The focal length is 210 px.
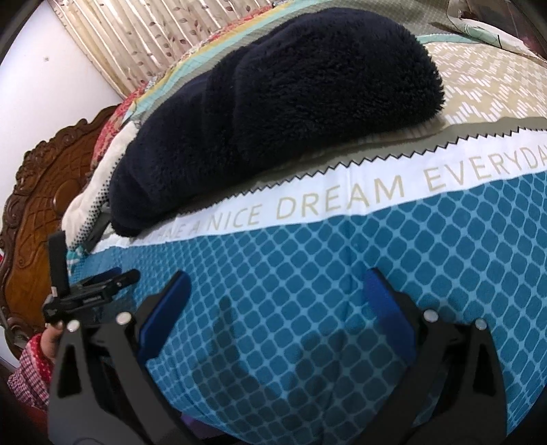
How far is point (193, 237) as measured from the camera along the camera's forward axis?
0.211 m

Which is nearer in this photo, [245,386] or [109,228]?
[245,386]

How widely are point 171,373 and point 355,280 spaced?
16.3 cm

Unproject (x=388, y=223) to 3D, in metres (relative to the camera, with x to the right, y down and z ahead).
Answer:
(0.069, 0.003, 0.116)

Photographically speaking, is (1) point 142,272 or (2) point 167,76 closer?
(1) point 142,272

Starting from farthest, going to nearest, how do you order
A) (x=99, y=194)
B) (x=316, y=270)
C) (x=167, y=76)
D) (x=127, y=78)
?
(x=127, y=78), (x=167, y=76), (x=99, y=194), (x=316, y=270)

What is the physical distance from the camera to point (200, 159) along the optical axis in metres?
0.189

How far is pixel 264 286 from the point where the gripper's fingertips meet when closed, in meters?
0.014

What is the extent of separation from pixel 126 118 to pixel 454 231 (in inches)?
42.19

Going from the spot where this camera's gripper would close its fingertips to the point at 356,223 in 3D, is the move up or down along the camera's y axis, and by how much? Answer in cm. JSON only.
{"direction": "up", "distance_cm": 3.4}

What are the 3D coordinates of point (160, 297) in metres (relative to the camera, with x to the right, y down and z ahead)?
(-0.055, 0.037, 0.085)

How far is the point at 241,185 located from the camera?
0.721ft

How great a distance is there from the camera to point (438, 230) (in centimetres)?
9.5

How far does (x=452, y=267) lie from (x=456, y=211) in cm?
3.6

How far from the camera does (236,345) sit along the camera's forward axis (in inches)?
4.72

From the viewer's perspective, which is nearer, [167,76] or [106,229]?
[106,229]

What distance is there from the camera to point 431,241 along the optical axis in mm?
94

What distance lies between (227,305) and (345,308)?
0.084m

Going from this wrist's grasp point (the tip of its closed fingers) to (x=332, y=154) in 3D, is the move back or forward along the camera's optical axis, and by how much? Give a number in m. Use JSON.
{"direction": "forward", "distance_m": 0.045}

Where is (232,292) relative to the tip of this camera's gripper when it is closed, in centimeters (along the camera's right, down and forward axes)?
(-3.2, 1.7, 1.7)

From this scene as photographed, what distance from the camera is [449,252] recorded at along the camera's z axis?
85 millimetres

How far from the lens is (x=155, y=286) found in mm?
198

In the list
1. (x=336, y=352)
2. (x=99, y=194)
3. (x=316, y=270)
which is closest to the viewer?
(x=336, y=352)

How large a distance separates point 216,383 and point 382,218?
15.4 centimetres

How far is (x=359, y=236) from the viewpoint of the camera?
123mm

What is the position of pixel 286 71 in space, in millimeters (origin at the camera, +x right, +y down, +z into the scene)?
(8, -107, 126)

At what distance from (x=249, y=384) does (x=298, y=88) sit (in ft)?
0.651
